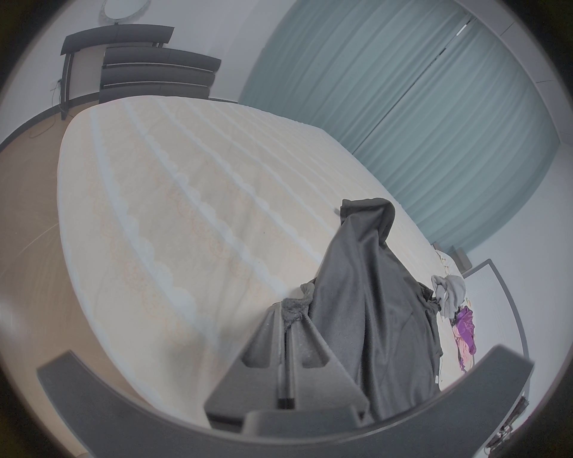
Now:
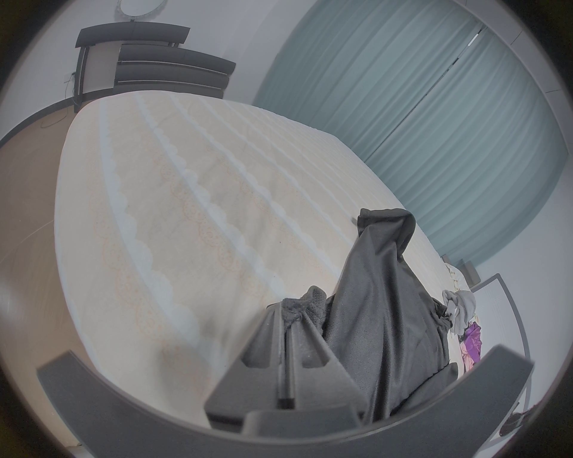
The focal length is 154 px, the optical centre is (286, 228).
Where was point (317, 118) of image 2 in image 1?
[304, 111]
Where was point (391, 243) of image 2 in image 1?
[373, 231]
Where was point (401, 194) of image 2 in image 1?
[391, 183]
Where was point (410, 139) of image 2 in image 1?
[398, 129]
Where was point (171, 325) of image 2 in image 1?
[172, 305]
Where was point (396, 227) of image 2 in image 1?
[376, 215]
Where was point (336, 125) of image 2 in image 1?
[324, 118]
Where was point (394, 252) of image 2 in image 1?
[376, 239]
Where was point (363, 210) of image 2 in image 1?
[344, 201]
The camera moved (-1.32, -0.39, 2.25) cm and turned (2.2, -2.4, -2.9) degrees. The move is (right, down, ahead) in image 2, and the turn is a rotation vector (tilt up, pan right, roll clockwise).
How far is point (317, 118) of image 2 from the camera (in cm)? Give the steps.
Same point in image 1: (304, 111)
Lens distortion: too large to triangulate
Estimated depth ≈ 141.2 cm
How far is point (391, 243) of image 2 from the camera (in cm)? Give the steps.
Same point in image 1: (373, 231)
Lens distortion: too large to triangulate
Estimated depth ≈ 26.6 cm
